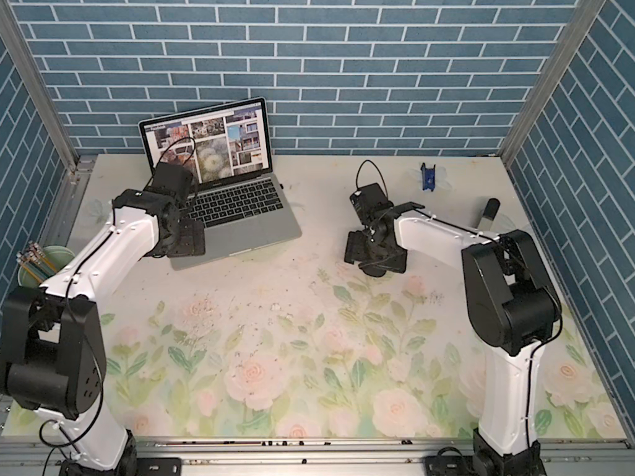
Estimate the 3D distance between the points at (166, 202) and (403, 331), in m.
0.565
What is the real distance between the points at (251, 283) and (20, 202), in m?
0.553
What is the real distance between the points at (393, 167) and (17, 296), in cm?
98.0
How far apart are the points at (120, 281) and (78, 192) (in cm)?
70.2
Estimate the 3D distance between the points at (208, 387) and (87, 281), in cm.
44.8
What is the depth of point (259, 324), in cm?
93.6
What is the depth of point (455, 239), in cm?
62.2
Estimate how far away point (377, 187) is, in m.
0.862
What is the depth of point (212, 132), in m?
1.085
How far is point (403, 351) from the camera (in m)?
0.899
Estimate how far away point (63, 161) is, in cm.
123.9
